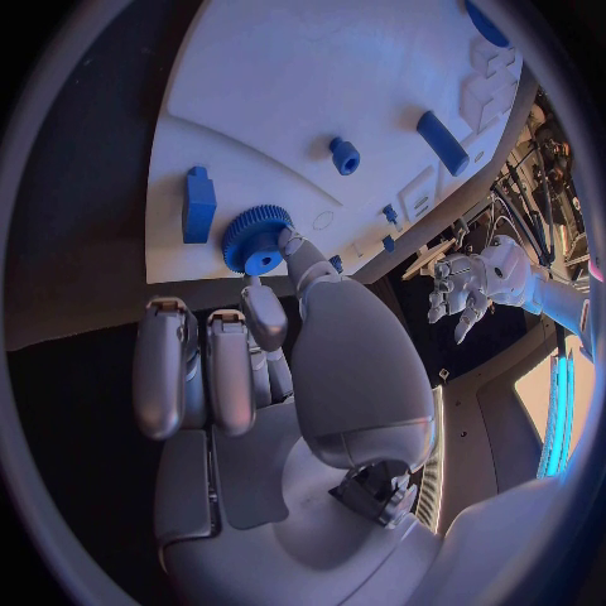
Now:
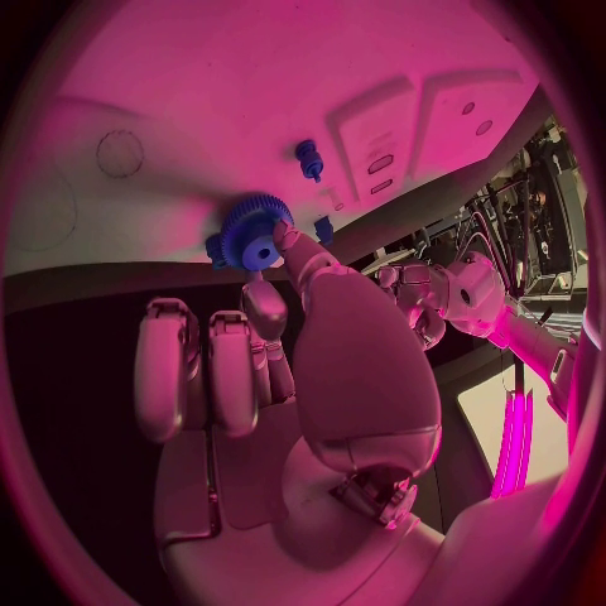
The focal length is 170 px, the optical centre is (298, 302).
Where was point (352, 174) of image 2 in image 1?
[407, 212]
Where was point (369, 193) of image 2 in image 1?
[415, 217]
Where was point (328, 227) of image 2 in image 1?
[392, 242]
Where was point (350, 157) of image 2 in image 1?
[406, 206]
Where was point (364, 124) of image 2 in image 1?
[413, 192]
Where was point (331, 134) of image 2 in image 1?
[398, 199]
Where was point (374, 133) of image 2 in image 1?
[417, 193]
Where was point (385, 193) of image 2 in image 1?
[424, 212]
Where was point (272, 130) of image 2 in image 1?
[377, 205]
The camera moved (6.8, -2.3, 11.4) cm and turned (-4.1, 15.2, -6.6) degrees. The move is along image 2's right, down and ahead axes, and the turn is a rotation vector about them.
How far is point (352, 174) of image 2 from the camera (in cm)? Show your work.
Same point in image 1: (407, 212)
Lens distortion: too large to triangulate
Depth ≈ 12.0 cm
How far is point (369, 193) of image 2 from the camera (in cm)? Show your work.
Same point in image 1: (415, 217)
Lens distortion: too large to triangulate
Depth ≈ 15.4 cm
